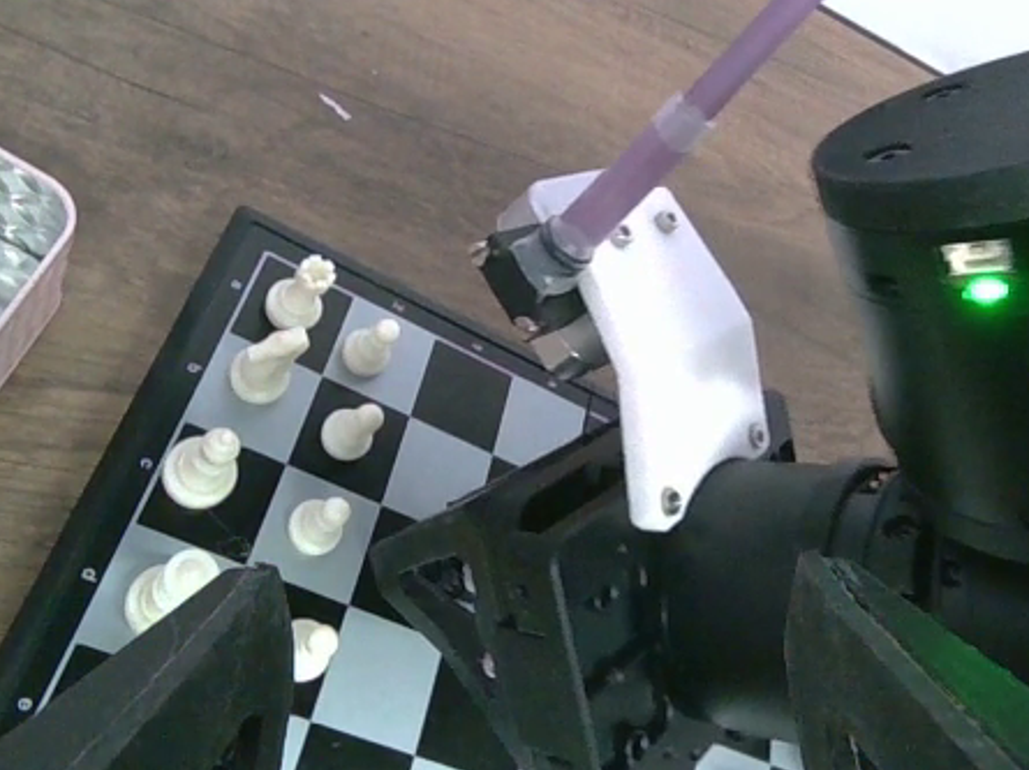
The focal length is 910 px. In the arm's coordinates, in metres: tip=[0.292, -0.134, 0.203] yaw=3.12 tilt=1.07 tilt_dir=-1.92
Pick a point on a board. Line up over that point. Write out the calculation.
Board: pixel (391, 752)
Spot straight below the gripper: (174, 751)
Error right in the picture: about 0.055 m
Error up in the picture: about 0.001 m
Picture right, in the arm's axes = (cos(yaw), sin(yaw)) = (cos(3.12), sin(3.12)) = (-1.000, 0.022)
Picture up, in the arm's axes = (-sin(yaw), cos(yaw)) = (-0.022, -1.000)
Move = error right * picture right + error up * picture up = 0.055 * (-1.000, 0.022) + 0.001 * (-0.022, -1.000) = (-0.055, 0.000) m
Target = tip + move = (0.292, -0.134) + (-0.055, 0.000) = (0.237, -0.134) m
Length of the move = sqrt((-0.055)^2 + 0.000^2) = 0.055 m
Already lined up (within 0.02 m)? 0.055 >= 0.02, so no
